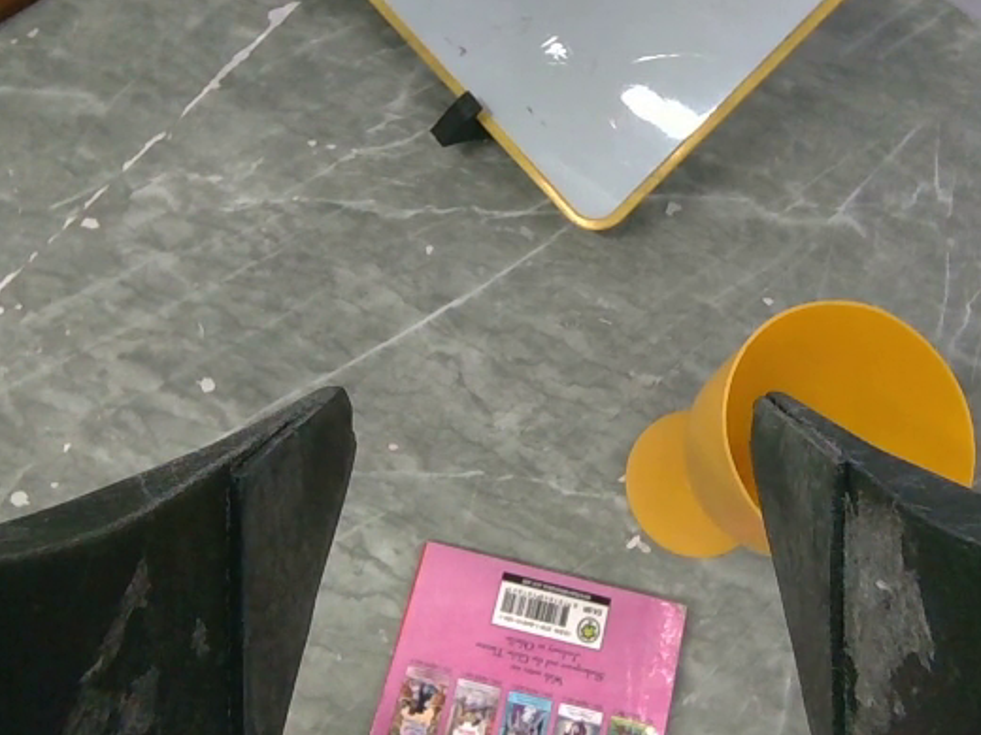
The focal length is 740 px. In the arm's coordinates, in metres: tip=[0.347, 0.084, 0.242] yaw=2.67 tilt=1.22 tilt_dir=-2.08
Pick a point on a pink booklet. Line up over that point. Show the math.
Pink booklet: at (529, 679)
Spot straight below the gripper: (523, 503)
Error right in the picture ≈ 0.006 m
Error up in the picture ≈ -0.079 m
Picture right, in the arm's axes = (cos(yaw), sin(yaw)) = (cos(2.67), sin(2.67)) = (-0.891, 0.454)
Picture up, in the arm's axes = (-sin(yaw), cos(yaw)) = (-0.454, -0.891)
Move = error right * picture right + error up * picture up = 0.006 * (-0.891, 0.454) + (-0.079) * (-0.454, -0.891) = (0.031, 0.073) m
New position = tip + move = (0.347, 0.084) + (0.031, 0.073) = (0.378, 0.157) m
Distance to move = sqrt(0.031^2 + 0.073^2) = 0.079 m
Already lined up (within 0.02 m)? 0.079 >= 0.02, so no
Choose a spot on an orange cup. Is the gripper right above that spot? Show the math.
Orange cup: at (853, 362)
Spot straight below the gripper: (523, 503)
Error right in the picture ≈ 0.109 m
Error up in the picture ≈ 0.037 m
Picture right, in the arm's axes = (cos(yaw), sin(yaw)) = (cos(2.67), sin(2.67)) = (-0.891, 0.454)
Picture up, in the arm's axes = (-sin(yaw), cos(yaw)) = (-0.454, -0.891)
Move = error right * picture right + error up * picture up = 0.109 * (-0.891, 0.454) + 0.037 * (-0.454, -0.891) = (-0.114, 0.017) m
New position = tip + move = (0.347, 0.084) + (-0.114, 0.017) = (0.233, 0.101) m
Distance to move = sqrt((-0.114)^2 + 0.017^2) = 0.115 m
Lined up (within 0.02 m)? 0.115 >= 0.02, so no
